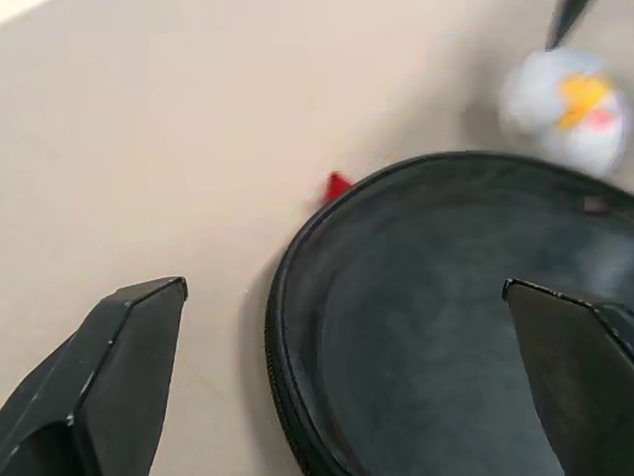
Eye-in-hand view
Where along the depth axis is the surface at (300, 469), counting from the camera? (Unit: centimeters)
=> 16.2 centimeters.
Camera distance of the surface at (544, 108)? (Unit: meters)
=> 0.251 meters.
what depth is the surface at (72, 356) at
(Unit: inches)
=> 2.6 inches.
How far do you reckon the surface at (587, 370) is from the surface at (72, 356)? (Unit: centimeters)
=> 7.8 centimeters.
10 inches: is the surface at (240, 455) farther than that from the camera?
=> No.
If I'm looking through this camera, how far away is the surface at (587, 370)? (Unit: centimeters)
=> 7.7 centimeters.
